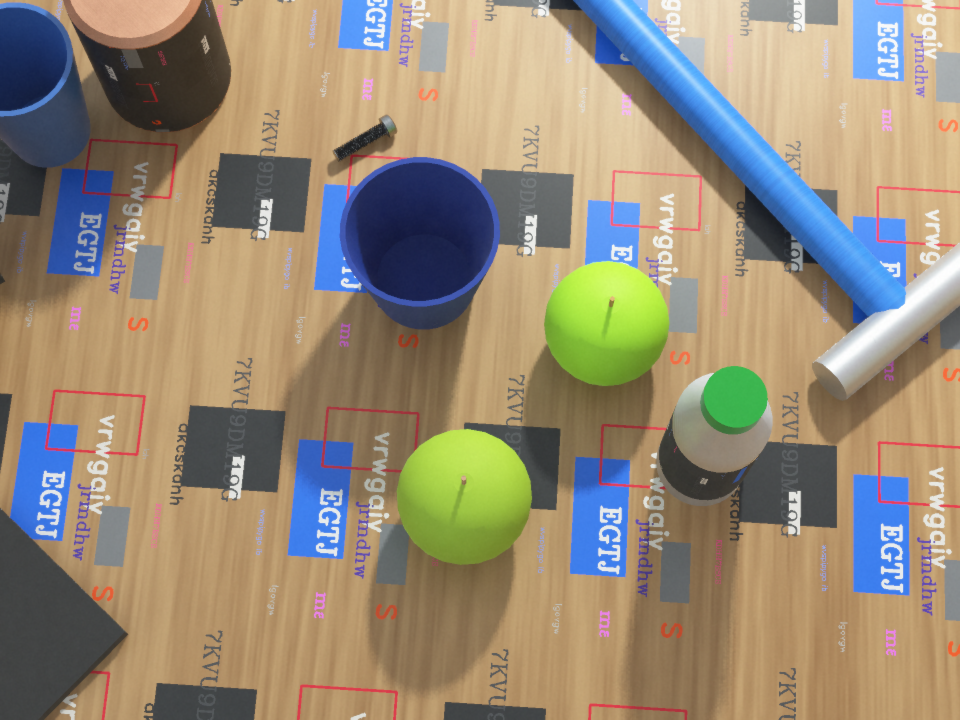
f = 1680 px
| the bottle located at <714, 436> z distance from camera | 80 cm |
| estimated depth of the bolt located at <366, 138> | 96 cm |
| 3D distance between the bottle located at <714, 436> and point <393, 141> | 28 cm |
